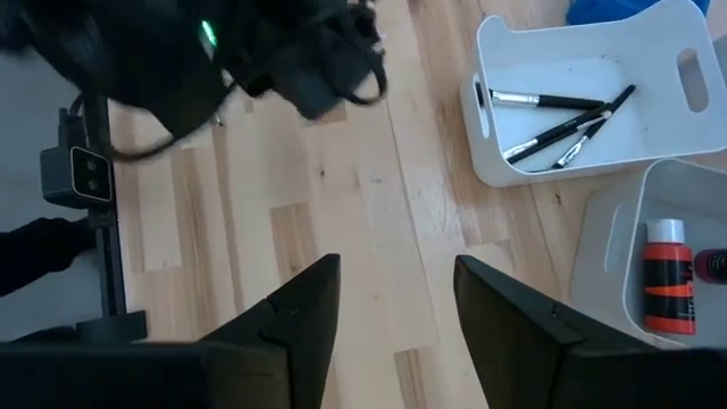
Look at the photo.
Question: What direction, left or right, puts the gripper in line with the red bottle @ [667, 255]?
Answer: Right

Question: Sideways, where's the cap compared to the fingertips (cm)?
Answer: 26cm right

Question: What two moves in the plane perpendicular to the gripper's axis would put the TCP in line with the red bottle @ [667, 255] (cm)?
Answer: 26cm right, 10cm down

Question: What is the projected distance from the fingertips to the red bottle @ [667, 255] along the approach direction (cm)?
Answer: 19cm

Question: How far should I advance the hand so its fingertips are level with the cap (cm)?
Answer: 21cm

